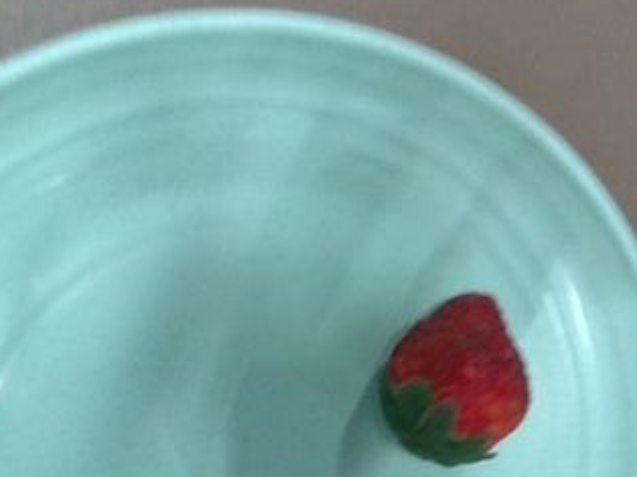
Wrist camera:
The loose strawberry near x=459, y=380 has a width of 3.2 centimeters.
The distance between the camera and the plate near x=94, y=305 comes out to 16.3 centimeters.
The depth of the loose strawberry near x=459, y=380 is 16.2 centimeters.
